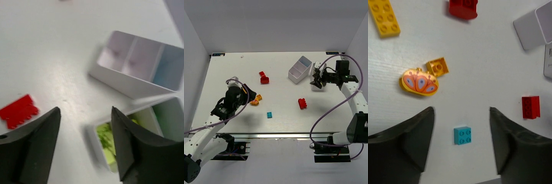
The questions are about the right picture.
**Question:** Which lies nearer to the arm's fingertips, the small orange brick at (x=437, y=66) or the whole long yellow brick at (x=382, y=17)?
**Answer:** the small orange brick

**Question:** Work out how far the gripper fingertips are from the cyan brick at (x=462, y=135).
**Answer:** 17.2 centimetres

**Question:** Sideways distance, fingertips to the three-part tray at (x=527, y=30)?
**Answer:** right: 16.9 centimetres

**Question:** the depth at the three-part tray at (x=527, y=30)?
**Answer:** 40.8 centimetres

